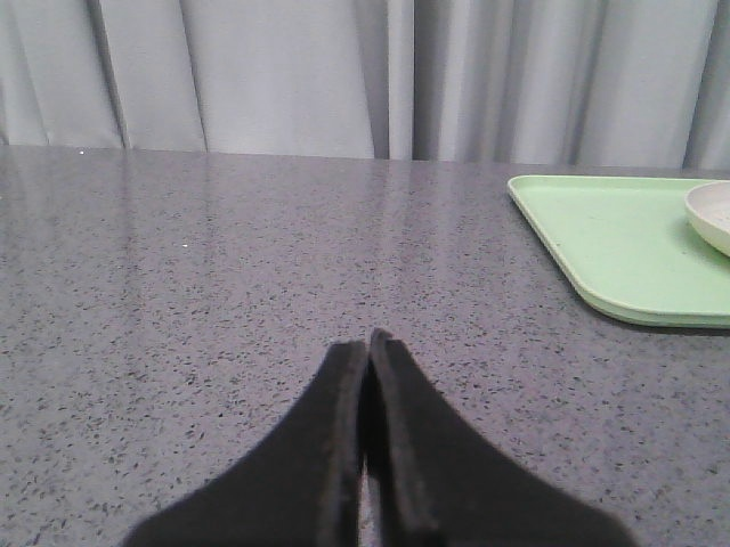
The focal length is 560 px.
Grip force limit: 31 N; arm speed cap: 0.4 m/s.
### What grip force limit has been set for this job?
31 N

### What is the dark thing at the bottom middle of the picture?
The gripper's fingers

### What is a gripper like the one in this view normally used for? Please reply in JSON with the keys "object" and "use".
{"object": "gripper", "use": "grasping and moving things"}

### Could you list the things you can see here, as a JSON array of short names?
["speckled tabletop", "green tray or board", "whitish rounded object", "pale curtain-like backdrop", "dark gripper"]

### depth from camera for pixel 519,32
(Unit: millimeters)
597 millimetres.

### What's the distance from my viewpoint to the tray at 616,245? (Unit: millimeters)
Somewhere near 407 millimetres.

